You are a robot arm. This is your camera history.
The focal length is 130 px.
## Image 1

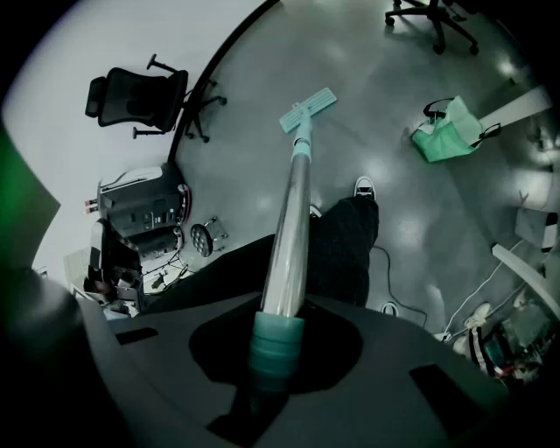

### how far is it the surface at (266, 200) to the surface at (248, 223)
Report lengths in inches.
11.0

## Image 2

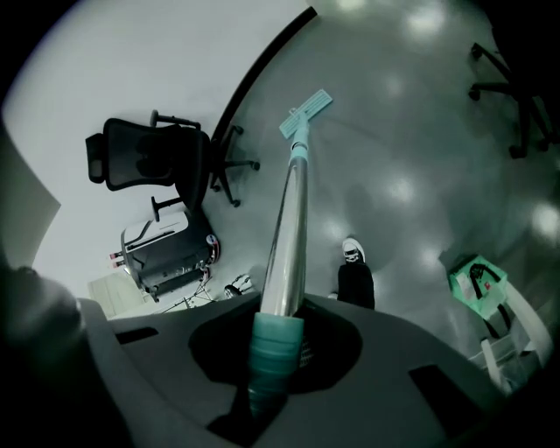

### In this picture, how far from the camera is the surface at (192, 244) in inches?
54.9

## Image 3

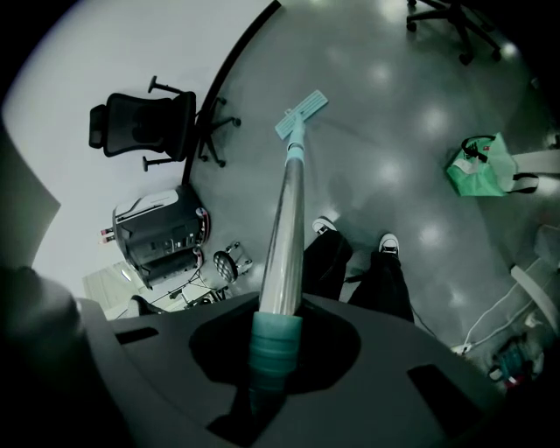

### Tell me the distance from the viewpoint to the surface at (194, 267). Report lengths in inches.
85.2

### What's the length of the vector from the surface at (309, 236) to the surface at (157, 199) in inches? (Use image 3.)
68.7

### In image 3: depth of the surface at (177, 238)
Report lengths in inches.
51.9

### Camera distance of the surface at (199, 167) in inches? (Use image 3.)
56.7

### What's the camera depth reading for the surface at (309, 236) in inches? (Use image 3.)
34.1

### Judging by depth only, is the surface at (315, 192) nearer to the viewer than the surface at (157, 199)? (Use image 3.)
Yes.

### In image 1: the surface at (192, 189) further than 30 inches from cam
Yes.

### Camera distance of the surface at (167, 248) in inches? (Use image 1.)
74.7

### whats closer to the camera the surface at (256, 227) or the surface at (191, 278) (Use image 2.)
surface at (256, 227)

